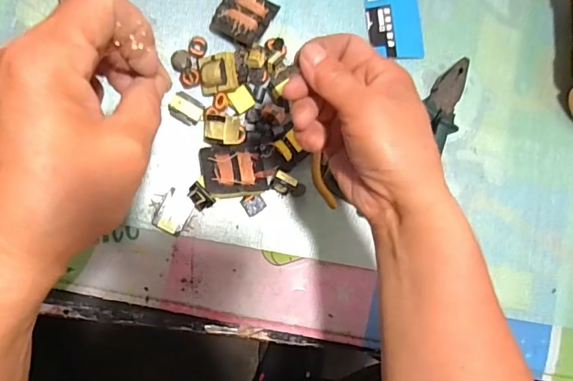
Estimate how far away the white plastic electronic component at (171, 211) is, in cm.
43.9
